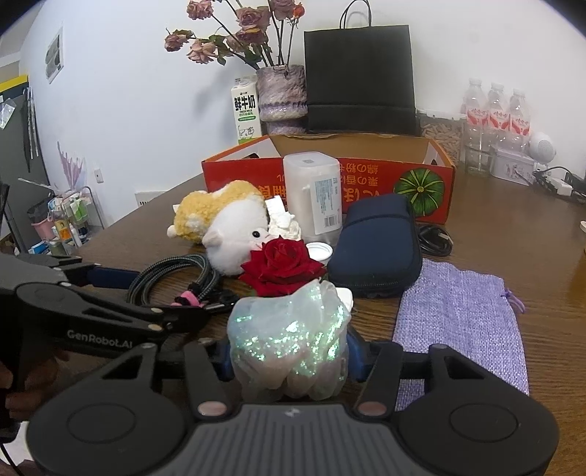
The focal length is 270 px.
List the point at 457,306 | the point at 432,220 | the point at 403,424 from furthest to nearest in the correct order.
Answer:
the point at 432,220 > the point at 457,306 > the point at 403,424

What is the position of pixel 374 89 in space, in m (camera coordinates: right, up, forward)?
(0.178, 0.385, 0.491)

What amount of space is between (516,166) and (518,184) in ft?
0.13

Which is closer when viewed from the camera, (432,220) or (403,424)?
(403,424)

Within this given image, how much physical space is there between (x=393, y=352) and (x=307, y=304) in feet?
0.14

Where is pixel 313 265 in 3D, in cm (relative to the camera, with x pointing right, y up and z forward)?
(1.5, -0.1, 20.2)

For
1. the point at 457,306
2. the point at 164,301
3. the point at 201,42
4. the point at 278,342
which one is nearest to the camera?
the point at 278,342

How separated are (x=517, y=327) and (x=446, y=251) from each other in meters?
0.11

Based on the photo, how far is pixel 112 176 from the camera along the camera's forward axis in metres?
1.21

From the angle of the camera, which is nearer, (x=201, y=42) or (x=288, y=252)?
(x=288, y=252)

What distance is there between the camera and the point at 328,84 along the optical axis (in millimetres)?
527

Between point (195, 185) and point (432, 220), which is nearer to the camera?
point (432, 220)

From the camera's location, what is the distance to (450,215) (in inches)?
12.15

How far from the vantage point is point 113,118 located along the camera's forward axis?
38.62 inches

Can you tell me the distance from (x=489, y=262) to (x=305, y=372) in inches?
9.02

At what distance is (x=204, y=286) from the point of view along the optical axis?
216 mm

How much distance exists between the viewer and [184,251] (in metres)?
0.29

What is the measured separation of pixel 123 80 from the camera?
2.741ft

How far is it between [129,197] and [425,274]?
147.9 cm

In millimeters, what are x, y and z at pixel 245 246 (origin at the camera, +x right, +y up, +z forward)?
(-39, 14, 220)

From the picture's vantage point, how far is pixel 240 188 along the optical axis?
0.878 feet

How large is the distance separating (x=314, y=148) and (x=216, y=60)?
1.815 feet

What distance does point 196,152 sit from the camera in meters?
0.92
